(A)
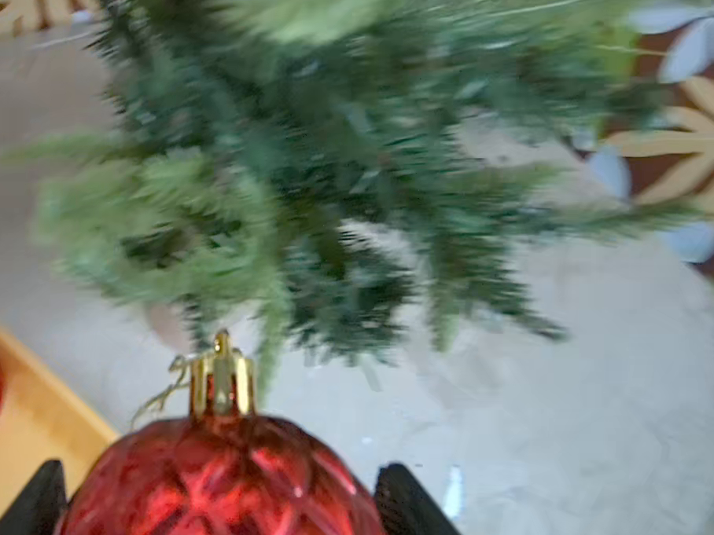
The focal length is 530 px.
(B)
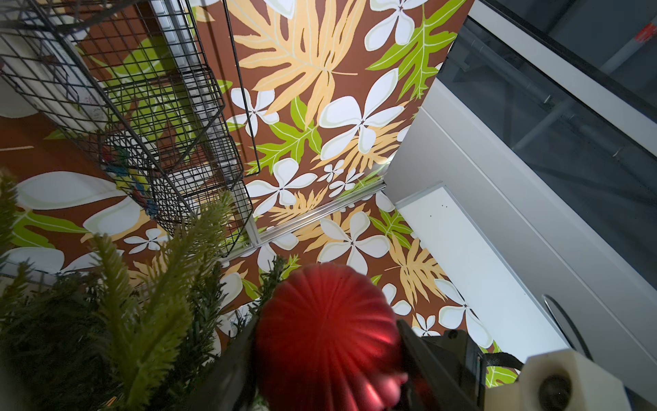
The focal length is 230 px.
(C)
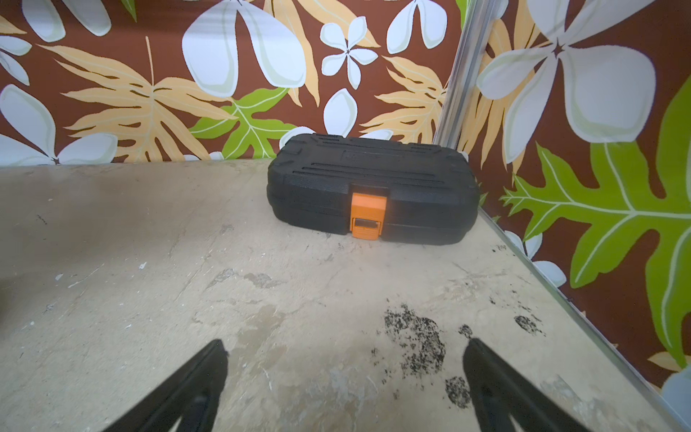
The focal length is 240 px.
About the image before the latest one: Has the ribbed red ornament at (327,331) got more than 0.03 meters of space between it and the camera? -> Yes
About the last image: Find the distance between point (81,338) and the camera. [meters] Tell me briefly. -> I'd estimate 0.193 meters.
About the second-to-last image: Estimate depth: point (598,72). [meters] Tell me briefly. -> Maybe 1.103 meters.
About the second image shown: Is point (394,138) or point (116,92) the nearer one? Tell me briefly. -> It's point (116,92).
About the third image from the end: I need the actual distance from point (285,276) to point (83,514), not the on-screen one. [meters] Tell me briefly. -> ~0.135 meters
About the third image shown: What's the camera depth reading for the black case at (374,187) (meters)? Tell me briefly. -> It's roughly 0.257 meters from the lens.
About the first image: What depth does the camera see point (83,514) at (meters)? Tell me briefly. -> I'd estimate 0.069 meters.
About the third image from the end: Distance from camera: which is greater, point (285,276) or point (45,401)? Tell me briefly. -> Probably point (45,401).
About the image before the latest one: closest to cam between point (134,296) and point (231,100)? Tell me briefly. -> Point (134,296) is nearer.
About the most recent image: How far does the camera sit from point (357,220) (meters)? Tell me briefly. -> I'd estimate 0.269 meters.
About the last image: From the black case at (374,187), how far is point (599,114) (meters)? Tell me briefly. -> 0.248 meters
